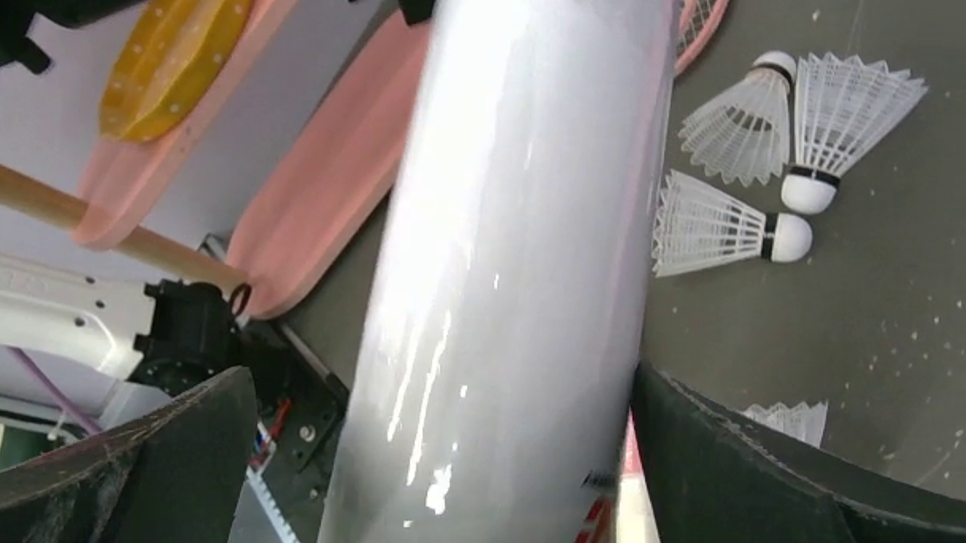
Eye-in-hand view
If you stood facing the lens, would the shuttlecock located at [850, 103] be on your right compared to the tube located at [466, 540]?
No.
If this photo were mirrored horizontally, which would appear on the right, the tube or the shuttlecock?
The tube.
